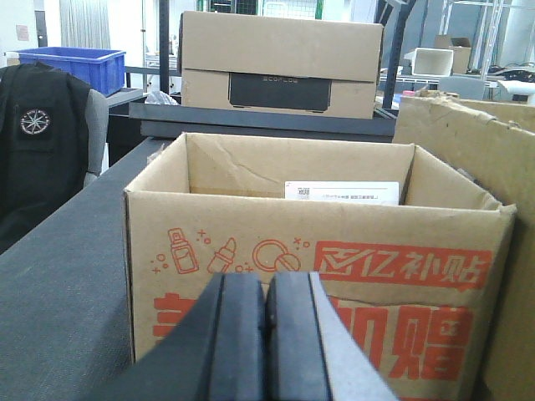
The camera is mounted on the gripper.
### Am I right that the dark label is wider than 5 cm?
Yep

### Length of the dark label (longest side)? In centimetres, please.
24.5 cm

### Work out how far the dark shelf is from the dark label. In centimetres, please.
9.3 cm

### distance from camera to the chair? In centimetres, please.
109.9 cm

